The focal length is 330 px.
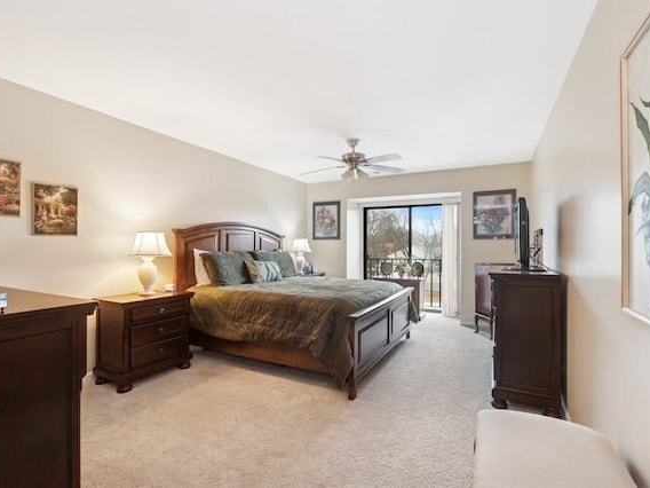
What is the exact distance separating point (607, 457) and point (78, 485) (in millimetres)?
2073

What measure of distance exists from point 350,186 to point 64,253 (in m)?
4.66

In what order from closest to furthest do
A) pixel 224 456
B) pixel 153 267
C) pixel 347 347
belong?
pixel 224 456 → pixel 347 347 → pixel 153 267

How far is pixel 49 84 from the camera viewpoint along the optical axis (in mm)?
2728

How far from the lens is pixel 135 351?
3009 mm

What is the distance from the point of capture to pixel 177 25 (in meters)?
2.01

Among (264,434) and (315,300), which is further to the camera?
(315,300)

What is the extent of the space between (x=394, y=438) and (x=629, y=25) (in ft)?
8.11

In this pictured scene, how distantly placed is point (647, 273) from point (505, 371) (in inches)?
66.3

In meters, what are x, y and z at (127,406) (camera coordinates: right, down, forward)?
(-1.59, 1.30, 2.64)

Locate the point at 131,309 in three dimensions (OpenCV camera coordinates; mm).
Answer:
(-1765, 599, 2993)

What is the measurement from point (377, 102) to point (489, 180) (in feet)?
10.4

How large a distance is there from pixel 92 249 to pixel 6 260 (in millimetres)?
666

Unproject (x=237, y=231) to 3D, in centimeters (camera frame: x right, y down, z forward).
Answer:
(-131, -18, 496)

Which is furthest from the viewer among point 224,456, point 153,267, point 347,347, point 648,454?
point 153,267

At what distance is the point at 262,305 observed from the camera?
3341 millimetres

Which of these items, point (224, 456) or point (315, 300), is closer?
point (224, 456)

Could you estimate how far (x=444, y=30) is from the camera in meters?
2.06

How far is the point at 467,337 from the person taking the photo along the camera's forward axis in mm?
4746

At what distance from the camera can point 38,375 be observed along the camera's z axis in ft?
4.18

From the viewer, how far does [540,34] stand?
6.93 ft

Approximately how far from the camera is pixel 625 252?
1.34 meters

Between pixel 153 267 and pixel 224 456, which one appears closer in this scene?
pixel 224 456
